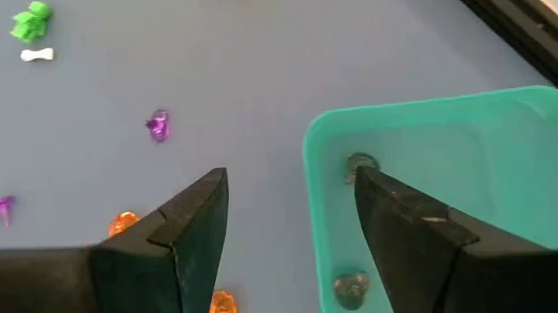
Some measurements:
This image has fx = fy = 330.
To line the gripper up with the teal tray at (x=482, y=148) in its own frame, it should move 5.3 inches to the right and 1.1 inches down.
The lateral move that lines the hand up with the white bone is 7.2 inches to the left.
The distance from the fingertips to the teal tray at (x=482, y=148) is 6.6 inches.
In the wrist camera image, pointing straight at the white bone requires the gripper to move up.
